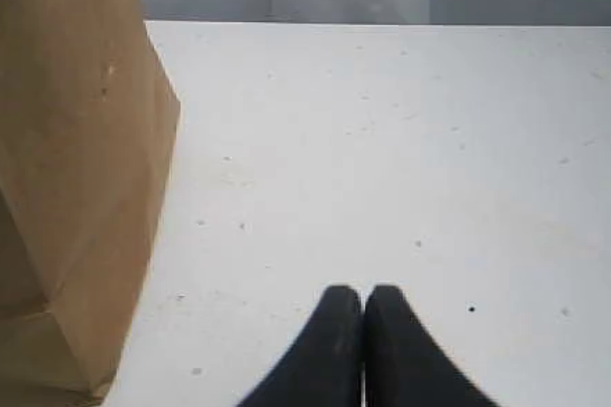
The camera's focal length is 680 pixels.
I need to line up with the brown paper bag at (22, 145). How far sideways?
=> 0.121 m to the left.
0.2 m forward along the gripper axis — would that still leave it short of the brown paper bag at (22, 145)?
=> No.
